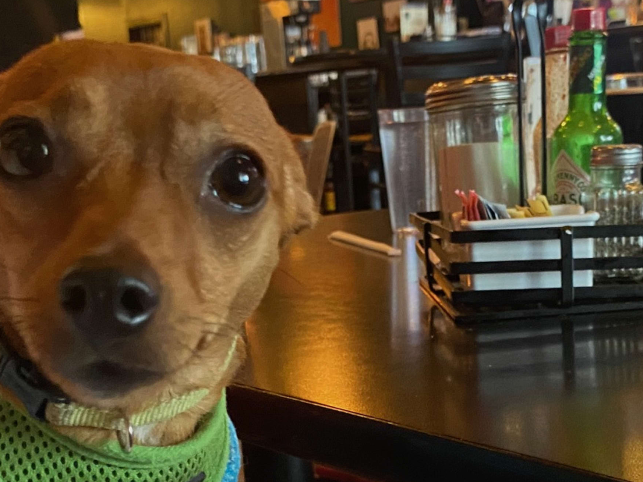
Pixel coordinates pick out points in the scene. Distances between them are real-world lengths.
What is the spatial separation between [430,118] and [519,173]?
0.22 metres

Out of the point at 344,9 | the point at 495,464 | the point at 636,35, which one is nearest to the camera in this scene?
the point at 495,464

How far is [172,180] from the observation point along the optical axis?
0.70 m

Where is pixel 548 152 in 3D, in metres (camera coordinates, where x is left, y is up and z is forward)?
(-0.28, 0.11, 1.22)

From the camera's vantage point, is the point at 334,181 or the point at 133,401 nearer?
the point at 133,401

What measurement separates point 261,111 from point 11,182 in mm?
193

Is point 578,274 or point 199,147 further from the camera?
point 578,274

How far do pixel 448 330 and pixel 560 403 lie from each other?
26 centimetres

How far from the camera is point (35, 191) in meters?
0.69

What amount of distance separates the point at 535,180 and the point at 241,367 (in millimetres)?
602

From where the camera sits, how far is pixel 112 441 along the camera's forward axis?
0.67m

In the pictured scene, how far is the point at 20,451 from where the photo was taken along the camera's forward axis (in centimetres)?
65

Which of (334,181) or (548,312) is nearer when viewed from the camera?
(548,312)

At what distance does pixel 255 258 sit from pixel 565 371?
25cm

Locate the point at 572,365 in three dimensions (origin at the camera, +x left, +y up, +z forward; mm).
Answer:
(-199, -99, 780)

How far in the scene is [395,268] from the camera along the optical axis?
1301 millimetres

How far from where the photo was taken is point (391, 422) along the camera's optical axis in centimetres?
66

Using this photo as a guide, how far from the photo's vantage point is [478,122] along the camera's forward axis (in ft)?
4.17

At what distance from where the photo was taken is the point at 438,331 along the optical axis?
3.04ft

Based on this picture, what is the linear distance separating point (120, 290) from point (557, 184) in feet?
2.15

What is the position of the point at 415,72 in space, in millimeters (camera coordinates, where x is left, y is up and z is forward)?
(-399, 707, 4254)

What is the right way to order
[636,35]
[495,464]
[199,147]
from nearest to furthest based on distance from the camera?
[495,464] → [199,147] → [636,35]

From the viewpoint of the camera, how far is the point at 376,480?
2.25 ft
